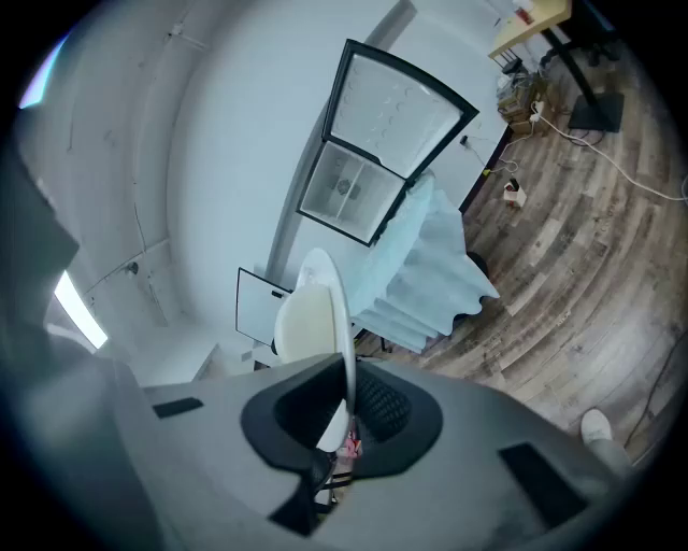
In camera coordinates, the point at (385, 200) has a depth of 86.3 cm.
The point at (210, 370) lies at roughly 242.4 cm from the camera.
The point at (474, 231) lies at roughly 105.7 cm from the camera.
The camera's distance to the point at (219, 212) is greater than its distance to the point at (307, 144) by 32.4 cm.
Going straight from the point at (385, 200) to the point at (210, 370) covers 410.2 cm.
